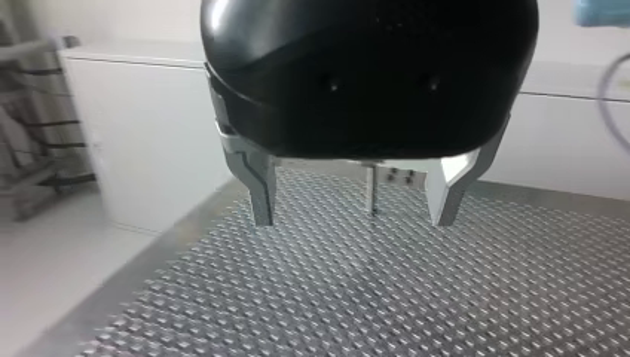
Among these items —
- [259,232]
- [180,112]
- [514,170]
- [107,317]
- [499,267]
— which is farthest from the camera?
[180,112]

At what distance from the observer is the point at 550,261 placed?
1.812 feet

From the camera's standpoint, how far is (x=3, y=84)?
5.823 feet

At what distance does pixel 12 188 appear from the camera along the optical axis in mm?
1835

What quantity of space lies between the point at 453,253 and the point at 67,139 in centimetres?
195.2

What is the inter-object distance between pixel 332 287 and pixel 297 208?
0.182 meters

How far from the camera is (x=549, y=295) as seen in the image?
498 millimetres

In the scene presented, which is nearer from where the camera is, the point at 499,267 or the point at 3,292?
the point at 499,267

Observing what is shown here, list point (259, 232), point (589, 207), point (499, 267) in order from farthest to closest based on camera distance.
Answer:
1. point (589, 207)
2. point (259, 232)
3. point (499, 267)

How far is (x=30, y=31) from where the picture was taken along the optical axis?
5.960 feet

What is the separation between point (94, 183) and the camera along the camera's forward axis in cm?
215.7

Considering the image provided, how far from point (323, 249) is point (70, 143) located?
1.834 m

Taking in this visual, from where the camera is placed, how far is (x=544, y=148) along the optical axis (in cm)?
110.9

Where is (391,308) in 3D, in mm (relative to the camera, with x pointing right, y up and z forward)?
(76, -124, 484)

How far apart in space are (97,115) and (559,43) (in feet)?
4.816

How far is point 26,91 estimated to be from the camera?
6.077 feet

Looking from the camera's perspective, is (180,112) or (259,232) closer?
(259,232)

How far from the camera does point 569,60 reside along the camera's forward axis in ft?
4.005

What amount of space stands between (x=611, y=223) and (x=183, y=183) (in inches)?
51.65

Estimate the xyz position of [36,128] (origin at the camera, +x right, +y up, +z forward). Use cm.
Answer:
(-121.9, 27.5, 194.7)

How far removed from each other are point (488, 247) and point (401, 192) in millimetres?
172

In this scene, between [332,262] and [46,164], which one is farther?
[46,164]

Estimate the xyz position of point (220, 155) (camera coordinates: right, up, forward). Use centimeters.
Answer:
(-32.5, 12.1, 147.6)
